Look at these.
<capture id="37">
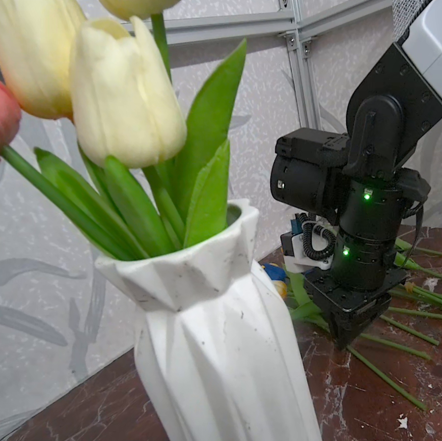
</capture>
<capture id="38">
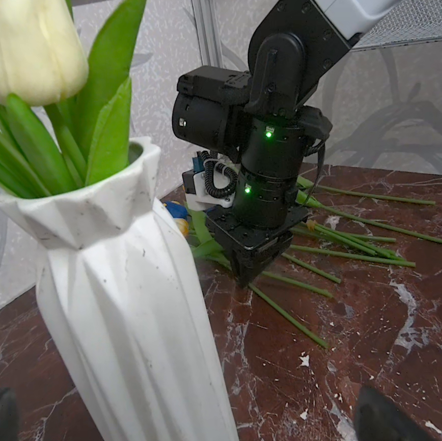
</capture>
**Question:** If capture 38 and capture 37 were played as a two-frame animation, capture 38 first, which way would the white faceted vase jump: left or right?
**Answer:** right

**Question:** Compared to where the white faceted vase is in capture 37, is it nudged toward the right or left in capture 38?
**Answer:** left

